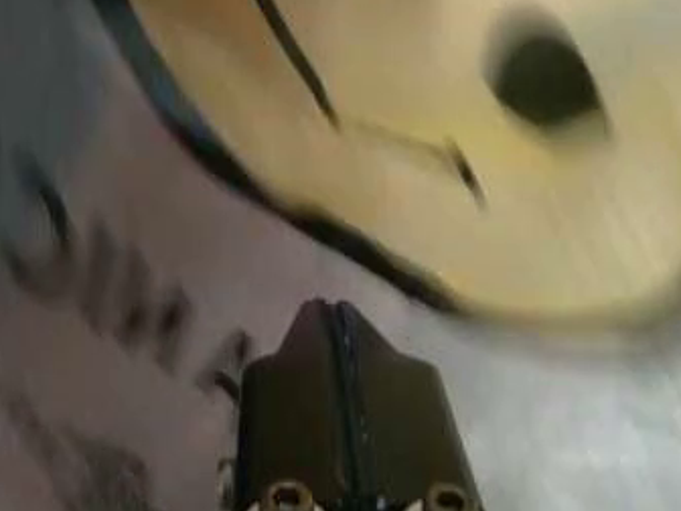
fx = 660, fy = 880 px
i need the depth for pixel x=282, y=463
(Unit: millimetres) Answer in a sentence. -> The estimated depth of pixel x=282, y=463 from the camera is 104 mm.
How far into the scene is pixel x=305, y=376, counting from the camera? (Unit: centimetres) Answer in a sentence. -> The depth of pixel x=305, y=376 is 12.4 cm.
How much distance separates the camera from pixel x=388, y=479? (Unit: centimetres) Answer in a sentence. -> The camera is separated from pixel x=388, y=479 by 10.1 cm.
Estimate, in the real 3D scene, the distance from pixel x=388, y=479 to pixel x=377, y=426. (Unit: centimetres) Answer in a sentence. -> Measured in 3D, the distance from pixel x=388, y=479 to pixel x=377, y=426 is 1.2 cm.
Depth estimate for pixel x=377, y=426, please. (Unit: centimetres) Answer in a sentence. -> Along the camera's viewing axis, pixel x=377, y=426 is 11.2 cm out.
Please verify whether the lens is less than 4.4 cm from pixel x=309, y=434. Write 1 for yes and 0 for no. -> 0
